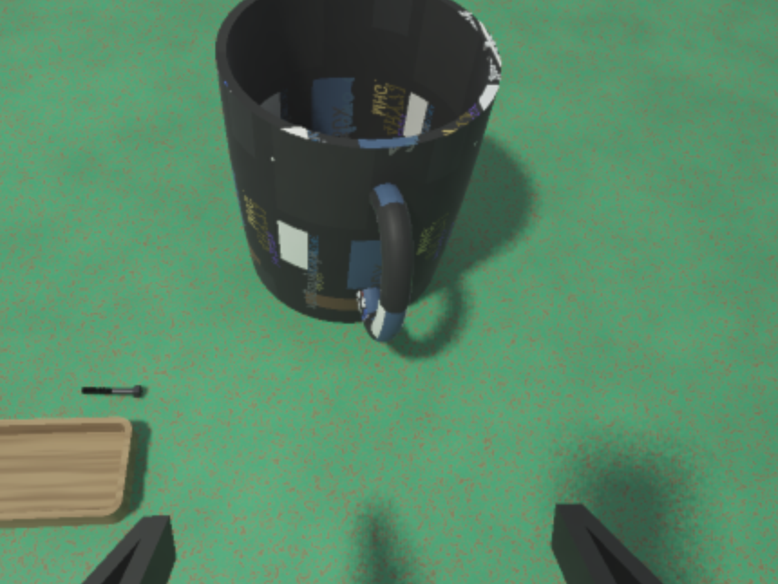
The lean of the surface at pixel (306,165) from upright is 0°.
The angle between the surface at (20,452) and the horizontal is 0°.
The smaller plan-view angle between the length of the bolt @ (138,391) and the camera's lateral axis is 2°.
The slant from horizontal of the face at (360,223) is 89°.
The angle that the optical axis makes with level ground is 53°.
